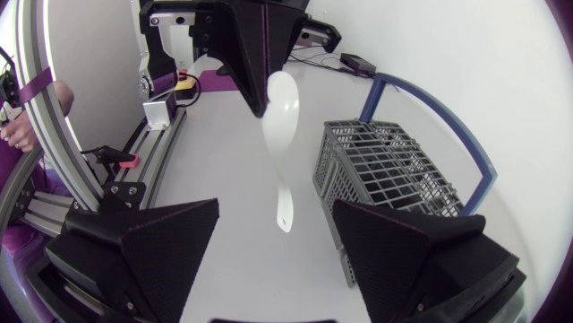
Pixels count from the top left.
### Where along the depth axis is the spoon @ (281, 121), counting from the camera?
95mm

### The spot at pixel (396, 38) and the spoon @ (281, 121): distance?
1077mm

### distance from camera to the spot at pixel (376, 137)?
273mm

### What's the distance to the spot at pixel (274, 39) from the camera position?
104mm

